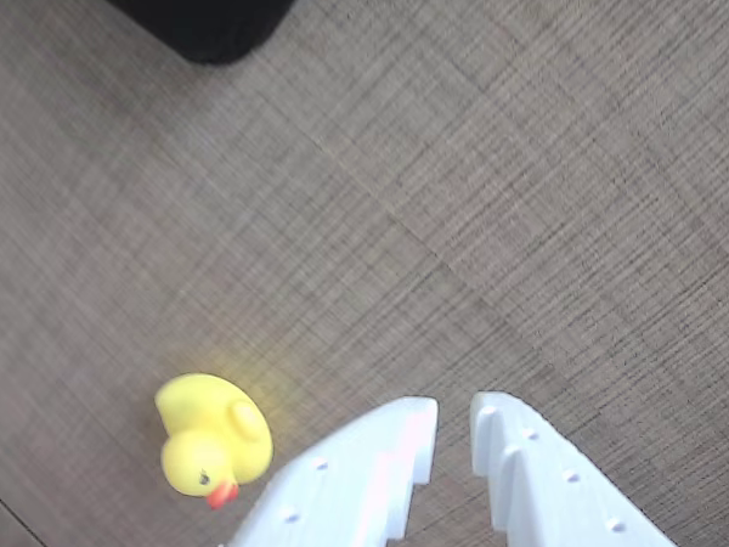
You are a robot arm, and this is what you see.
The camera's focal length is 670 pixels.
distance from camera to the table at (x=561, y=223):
14.6 cm
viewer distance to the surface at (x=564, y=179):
14.1 cm
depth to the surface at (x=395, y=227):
15.8 cm
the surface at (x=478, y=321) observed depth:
16.3 cm
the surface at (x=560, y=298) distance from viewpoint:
15.4 cm
